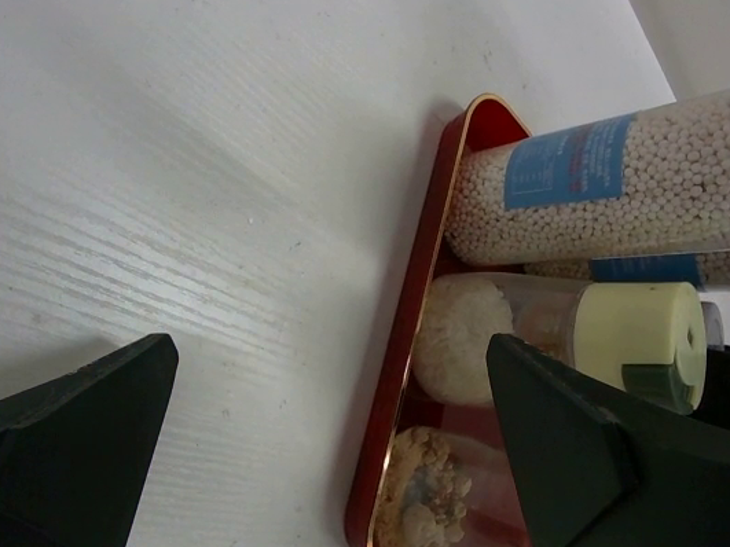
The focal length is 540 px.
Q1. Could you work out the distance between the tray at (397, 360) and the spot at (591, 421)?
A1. The 3D distance between the tray at (397, 360) and the spot at (591, 421) comes to 5.8 inches.

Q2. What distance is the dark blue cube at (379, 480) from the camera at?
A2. This image doesn't seem to have a dark blue cube in it.

